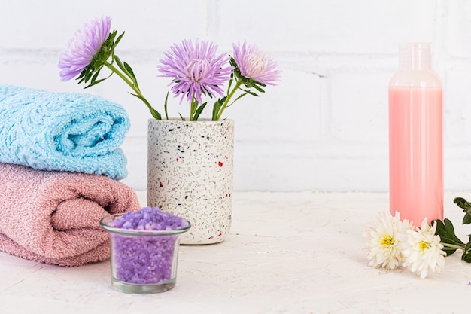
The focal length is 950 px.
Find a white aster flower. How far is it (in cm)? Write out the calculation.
Position in the image: (423, 251)
Endpoints: (423, 220), (424, 277)
Apparent span = sqrt((424 - 423)^2 + (277 - 220)^2) = 57 px
Real span ≈ 4.4 cm
Distance = focal length * real span / apparent span = 950 * 4.4 / 57 = 73.3 cm
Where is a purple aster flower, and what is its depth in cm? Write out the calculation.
Position in the image: (195, 69)
Endpoints: (159, 61), (229, 77)
Apparent span = sqrt((229 - 159)^2 + (77 - 61)^2) = 72 px
Real span ≈ 5.9 cm
Distance = focal length * real span / apparent span = 950 * 5.9 / 72 = 77.8 cm
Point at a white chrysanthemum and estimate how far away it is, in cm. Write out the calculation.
Position in the image: (386, 240)
Endpoints: (381, 266), (396, 211)
Apparent span = sqrt((396 - 381)^2 + (266 - 211)^2) = 57 px
Real span ≈ 4.5 cm
Distance = focal length * real span / apparent span = 950 * 4.5 / 57 = 75.0 cm
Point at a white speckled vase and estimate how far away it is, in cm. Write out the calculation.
Position in the image: (192, 175)
Endpoints: (177, 119), (209, 242)
Apparent span = sqrt((209 - 177)^2 + (242 - 119)^2) = 127 px
Real span ≈ 10.9 cm
Distance = focal length * real span / apparent span = 950 * 10.9 / 127 = 81.5 cm
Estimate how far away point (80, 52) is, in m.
0.765
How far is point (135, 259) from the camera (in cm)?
68.3
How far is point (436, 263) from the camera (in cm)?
72.7
